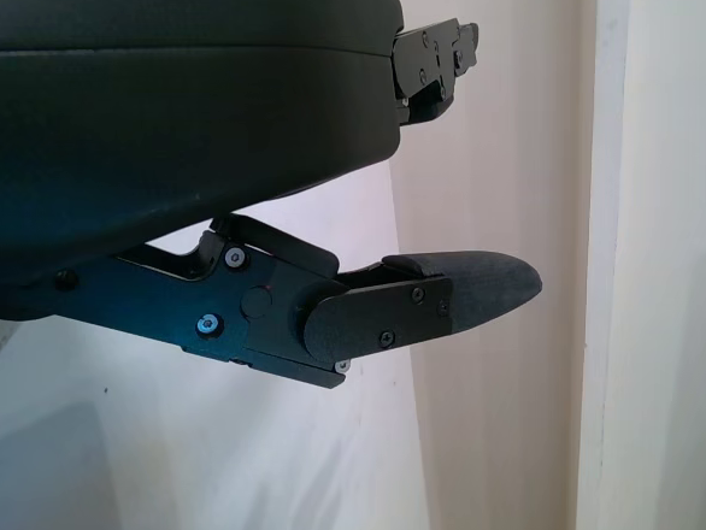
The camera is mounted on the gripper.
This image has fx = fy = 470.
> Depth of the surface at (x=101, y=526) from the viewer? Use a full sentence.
The surface at (x=101, y=526) lies at roughly 187 mm from the camera.
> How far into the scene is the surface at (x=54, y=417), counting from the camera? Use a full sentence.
The surface at (x=54, y=417) sits 168 mm from the camera.
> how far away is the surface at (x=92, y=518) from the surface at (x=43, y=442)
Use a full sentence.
The surface at (x=43, y=442) and the surface at (x=92, y=518) are 41 mm apart.
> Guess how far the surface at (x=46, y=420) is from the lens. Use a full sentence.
The camera is separated from the surface at (x=46, y=420) by 165 mm.
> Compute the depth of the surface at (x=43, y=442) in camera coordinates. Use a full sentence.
The depth of the surface at (x=43, y=442) is 165 mm.
